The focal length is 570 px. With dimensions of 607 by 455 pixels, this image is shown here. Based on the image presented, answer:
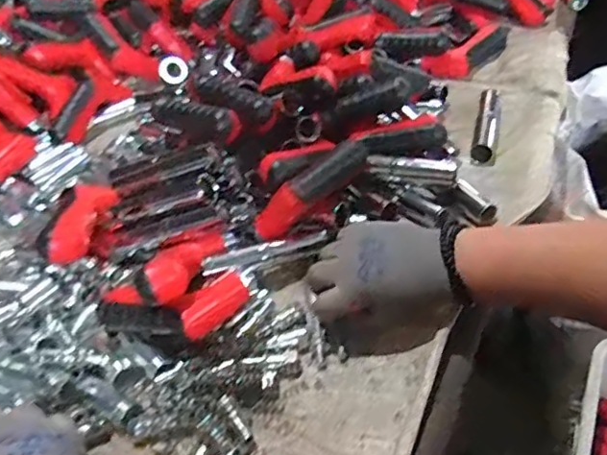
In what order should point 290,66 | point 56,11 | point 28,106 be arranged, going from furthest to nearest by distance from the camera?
1. point 56,11
2. point 28,106
3. point 290,66

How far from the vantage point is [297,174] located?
0.590 meters

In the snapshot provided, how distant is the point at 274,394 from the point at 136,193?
0.271 meters

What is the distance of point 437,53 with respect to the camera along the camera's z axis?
0.824m

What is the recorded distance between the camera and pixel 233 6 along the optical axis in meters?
0.818

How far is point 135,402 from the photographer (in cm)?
50.7

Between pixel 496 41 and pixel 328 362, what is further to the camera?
pixel 496 41

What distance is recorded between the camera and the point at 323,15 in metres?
0.812

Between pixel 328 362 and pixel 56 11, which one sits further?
pixel 56 11

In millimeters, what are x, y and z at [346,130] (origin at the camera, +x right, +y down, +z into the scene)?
(52, -114, 675)

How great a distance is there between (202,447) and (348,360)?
0.139 metres

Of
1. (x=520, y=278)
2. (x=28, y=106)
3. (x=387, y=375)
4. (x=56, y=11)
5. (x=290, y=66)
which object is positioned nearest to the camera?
(x=520, y=278)

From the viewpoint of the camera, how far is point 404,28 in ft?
2.706

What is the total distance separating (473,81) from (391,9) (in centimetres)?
16.4

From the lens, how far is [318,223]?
0.600 m

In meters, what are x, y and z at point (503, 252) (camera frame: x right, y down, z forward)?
(0.159, 0.020, 0.433)

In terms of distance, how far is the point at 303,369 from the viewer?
50.8 centimetres

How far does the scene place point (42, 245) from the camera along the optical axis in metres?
0.567

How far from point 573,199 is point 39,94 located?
75.5 cm

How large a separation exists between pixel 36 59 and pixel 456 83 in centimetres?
59.5

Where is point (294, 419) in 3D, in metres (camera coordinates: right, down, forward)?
(-0.007, 0.161, 0.474)

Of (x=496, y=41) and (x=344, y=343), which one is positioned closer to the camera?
(x=344, y=343)

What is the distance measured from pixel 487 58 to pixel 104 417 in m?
0.696
